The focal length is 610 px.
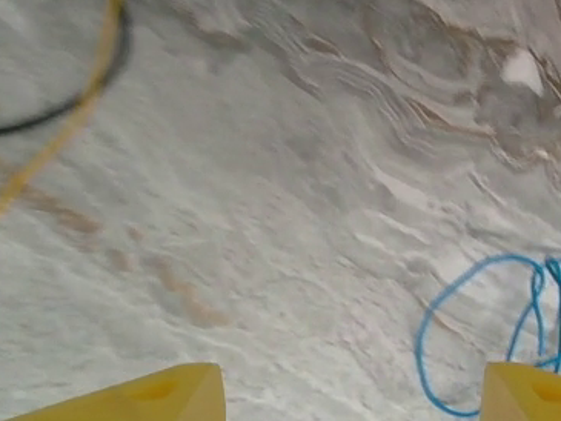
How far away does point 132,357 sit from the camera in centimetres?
21.0

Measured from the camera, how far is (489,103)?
0.809ft

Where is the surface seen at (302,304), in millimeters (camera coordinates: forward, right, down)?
(225, 8, 34)

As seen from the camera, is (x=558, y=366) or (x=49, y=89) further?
(x=558, y=366)

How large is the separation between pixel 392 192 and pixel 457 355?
72mm

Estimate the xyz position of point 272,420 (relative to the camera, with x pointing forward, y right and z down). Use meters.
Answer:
(0.223, -0.002, 0.075)

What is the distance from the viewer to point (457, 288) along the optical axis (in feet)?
0.796

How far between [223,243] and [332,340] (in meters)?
0.055

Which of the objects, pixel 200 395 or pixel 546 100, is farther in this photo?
pixel 546 100

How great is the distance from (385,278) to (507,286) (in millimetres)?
58

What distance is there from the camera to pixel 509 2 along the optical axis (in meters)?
0.249

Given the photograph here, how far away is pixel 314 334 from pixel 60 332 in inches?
3.39

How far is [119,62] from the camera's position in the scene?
0.208m

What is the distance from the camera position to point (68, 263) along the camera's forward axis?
20.5 centimetres

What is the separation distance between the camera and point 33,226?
0.202 m

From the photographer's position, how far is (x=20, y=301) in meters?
0.201

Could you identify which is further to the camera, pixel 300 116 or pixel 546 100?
pixel 546 100
